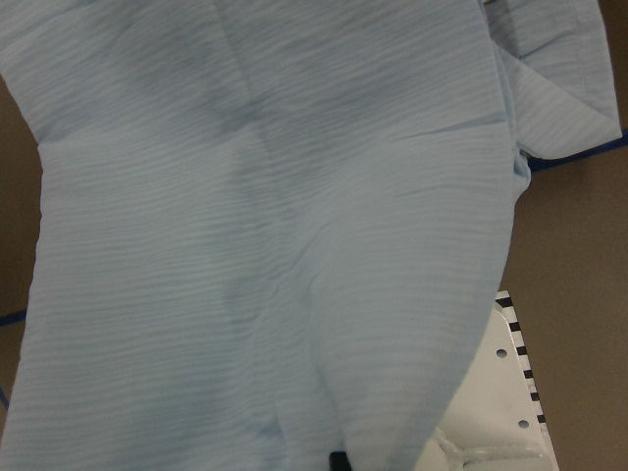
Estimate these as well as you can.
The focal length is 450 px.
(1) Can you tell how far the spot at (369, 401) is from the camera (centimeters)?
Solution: 15.1 centimeters.
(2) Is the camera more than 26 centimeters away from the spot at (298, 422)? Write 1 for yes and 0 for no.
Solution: 0
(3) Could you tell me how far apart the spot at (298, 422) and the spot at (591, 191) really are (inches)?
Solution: 9.0 inches.
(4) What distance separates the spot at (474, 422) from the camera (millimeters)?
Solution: 338 millimeters.
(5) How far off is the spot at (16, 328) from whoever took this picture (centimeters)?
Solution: 43.1 centimeters.
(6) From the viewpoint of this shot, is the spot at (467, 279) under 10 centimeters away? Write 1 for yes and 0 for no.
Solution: 0
